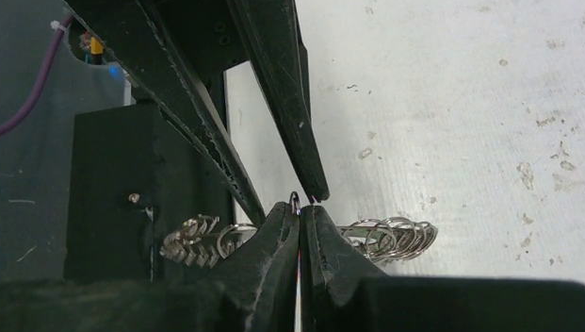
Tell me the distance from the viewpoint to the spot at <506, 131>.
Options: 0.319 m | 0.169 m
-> 0.319 m
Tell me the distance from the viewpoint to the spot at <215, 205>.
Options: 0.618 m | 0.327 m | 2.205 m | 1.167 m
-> 0.327 m
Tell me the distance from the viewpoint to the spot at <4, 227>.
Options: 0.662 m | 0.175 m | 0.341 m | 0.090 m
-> 0.341 m
